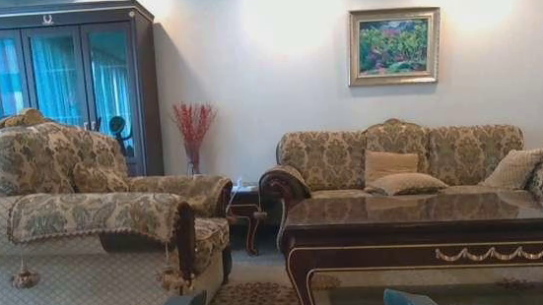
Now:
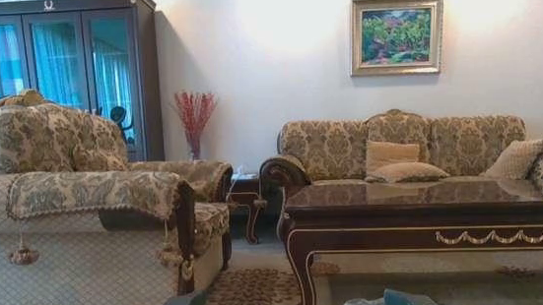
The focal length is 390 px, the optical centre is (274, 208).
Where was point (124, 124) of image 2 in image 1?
[123, 134]
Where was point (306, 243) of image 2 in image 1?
[306, 260]
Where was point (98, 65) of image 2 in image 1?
[96, 77]
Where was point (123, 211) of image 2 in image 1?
[124, 234]
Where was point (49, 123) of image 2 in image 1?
[49, 143]
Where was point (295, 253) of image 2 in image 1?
[295, 269]
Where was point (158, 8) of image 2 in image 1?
[156, 20]
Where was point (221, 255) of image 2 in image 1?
[221, 270]
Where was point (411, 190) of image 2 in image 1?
[410, 201]
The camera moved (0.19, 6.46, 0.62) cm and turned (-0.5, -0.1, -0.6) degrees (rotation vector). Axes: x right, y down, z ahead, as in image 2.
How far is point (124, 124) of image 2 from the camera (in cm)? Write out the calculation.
Same point in image 1: (123, 134)
Lens distortion: small
Corrected for the turn = (123, 134) rotated by (0.5, 0.1, 0.6) degrees = (124, 129)
Parallax in y = 129 − 124 = 5 px, too small to triangulate
Depth ≈ 341.5 cm
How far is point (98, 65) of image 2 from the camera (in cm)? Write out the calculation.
Same point in image 1: (96, 77)
Lens distortion: small
Corrected for the turn = (96, 77) rotated by (0.5, 0.1, 0.6) degrees = (98, 71)
Parallax in y = 71 − 65 = 6 px, too small to triangulate
Depth ≈ 333.5 cm
